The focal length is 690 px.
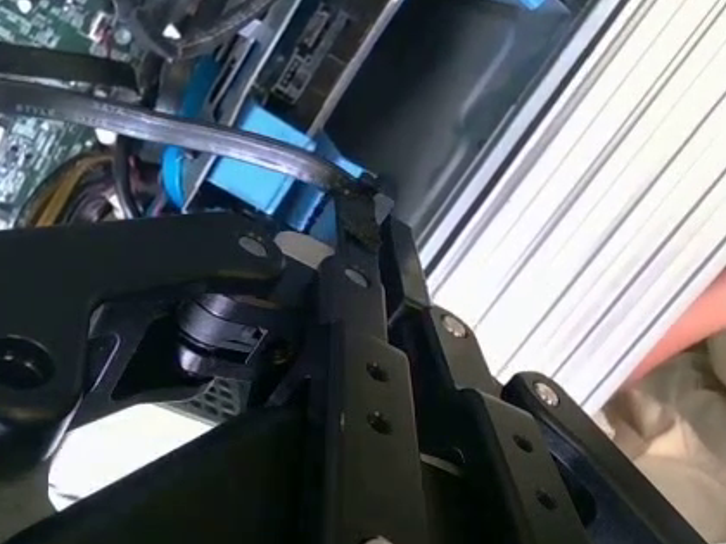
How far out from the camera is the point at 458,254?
16.33 inches

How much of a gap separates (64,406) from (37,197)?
0.697 ft

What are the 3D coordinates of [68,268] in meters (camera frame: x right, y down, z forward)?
(-0.037, 0.000, 0.084)

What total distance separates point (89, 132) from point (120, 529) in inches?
11.12

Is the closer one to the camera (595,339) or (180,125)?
(180,125)

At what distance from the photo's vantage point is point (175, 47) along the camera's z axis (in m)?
0.184

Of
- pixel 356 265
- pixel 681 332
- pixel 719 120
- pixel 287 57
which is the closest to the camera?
pixel 356 265

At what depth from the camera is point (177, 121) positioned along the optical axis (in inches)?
5.59

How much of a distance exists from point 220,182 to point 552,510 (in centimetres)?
14.4

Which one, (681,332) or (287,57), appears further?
(681,332)

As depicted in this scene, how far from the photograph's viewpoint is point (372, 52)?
32.9cm

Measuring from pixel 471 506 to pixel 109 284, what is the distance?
0.177 feet

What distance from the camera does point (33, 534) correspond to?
5.9 cm

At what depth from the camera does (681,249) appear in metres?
0.453

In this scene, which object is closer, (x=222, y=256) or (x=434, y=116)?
(x=222, y=256)

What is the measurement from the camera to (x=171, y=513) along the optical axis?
2.63 inches

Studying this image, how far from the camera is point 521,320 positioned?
1.467 feet

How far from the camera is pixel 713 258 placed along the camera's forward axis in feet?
1.521

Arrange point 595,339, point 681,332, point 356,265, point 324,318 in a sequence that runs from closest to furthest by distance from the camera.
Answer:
point 324,318, point 356,265, point 595,339, point 681,332

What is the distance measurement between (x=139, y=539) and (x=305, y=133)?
6.04 inches

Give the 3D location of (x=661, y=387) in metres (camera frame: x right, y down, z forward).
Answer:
(0.318, 0.124, 0.741)

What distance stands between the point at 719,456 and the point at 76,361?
704mm

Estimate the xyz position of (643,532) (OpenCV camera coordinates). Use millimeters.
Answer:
(38, 35, 94)
